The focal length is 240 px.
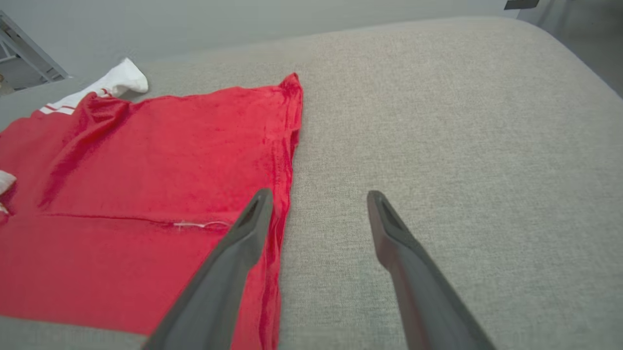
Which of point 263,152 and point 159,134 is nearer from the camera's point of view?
point 263,152

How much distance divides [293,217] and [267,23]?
509 mm

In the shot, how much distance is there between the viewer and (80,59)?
62.4 centimetres

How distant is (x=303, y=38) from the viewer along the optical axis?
354 millimetres

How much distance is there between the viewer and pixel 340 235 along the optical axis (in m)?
0.174

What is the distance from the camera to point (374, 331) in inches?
5.68

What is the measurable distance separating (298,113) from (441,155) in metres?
0.132

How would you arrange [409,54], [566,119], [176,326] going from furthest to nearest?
[409,54]
[566,119]
[176,326]

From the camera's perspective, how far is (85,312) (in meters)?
0.171

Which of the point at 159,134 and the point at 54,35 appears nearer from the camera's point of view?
the point at 159,134

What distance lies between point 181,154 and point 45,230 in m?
0.141

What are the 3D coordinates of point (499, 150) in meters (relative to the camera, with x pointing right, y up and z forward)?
(0.156, 0.019, 0.195)

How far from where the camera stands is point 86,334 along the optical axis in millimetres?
165

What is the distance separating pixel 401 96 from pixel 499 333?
0.202m

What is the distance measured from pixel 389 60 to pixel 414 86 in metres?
0.055

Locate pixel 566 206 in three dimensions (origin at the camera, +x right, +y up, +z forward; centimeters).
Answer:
(18.4, -2.4, 16.4)

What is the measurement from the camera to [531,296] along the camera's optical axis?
5.50 inches

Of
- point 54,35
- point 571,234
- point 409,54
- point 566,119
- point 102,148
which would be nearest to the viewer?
point 571,234

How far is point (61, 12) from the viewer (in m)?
0.516

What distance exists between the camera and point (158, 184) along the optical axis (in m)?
0.218

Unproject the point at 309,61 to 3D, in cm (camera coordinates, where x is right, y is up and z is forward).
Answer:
(-0.1, 14.2, 30.2)

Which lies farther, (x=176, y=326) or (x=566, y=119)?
(x=566, y=119)
